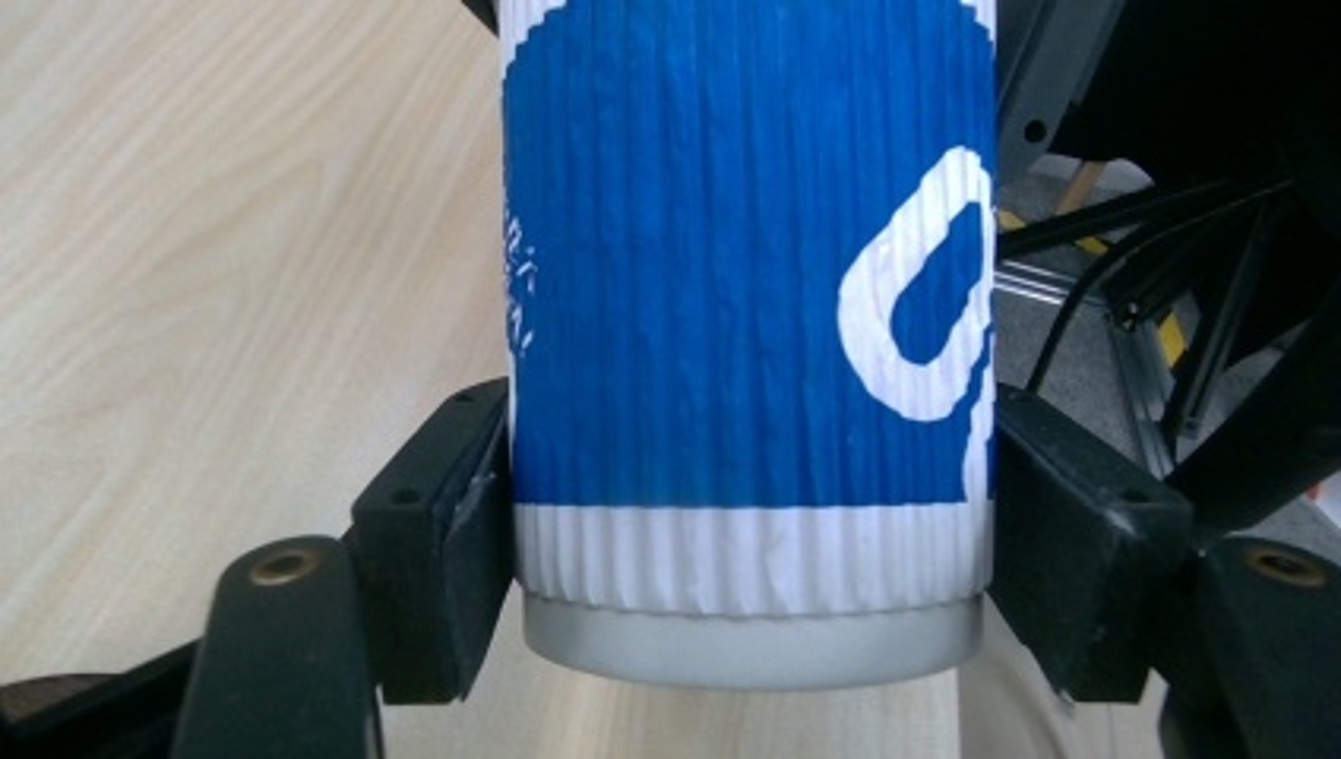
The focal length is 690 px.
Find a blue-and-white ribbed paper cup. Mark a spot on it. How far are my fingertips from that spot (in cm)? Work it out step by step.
Where the fingertips would meet: at (730, 425), depth ≈ 11.4 cm
Blue-and-white ribbed paper cup: at (747, 150), depth ≈ 6.1 cm
Ahead = object depth − fingertip depth = 6.1 − 11.4 = -5.3 cm
Right of the fingertips ≈ -0.3 cm
Down from the fingertips ≈ -2.8 cm
Straight-line distance = √(ahead² + right² + down²) = √((-5.3)² + (-0.3)² + (-2.8)²) = 6.0 cm
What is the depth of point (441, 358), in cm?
21.3
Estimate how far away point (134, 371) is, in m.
0.192
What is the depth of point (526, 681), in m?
0.166
